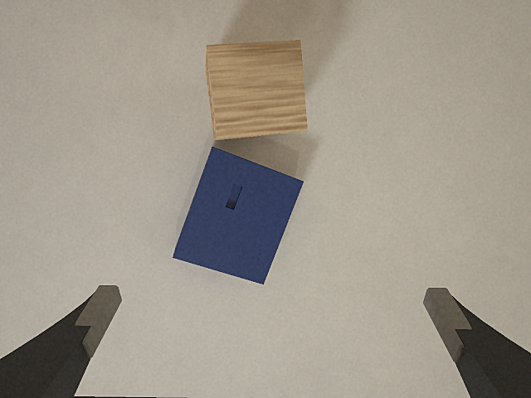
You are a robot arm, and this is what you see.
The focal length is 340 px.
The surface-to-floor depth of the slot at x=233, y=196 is 4 mm.
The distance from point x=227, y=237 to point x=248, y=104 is 96 mm.
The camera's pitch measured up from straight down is 14 degrees.
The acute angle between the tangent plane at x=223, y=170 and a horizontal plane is 0 degrees.
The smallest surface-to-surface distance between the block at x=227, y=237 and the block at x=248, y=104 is 5 mm.
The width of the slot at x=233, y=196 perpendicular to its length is 6 mm.
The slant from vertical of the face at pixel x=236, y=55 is 90 degrees.
